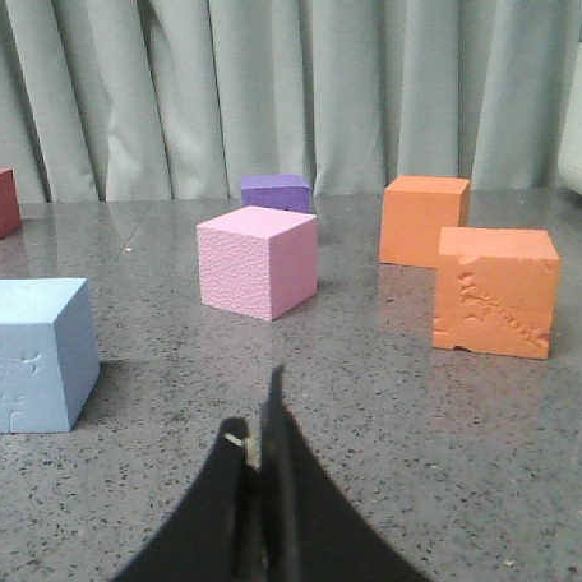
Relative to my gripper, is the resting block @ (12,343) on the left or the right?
left
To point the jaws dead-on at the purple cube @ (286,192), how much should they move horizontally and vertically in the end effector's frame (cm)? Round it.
right 3 centimetres / down 4 centimetres
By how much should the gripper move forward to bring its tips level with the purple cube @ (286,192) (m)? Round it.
~0.44 metres
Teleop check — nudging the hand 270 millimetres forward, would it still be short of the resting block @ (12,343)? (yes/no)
no
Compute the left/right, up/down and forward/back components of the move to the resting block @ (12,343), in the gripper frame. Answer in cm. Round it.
left 11 centimetres / down 5 centimetres / forward 16 centimetres
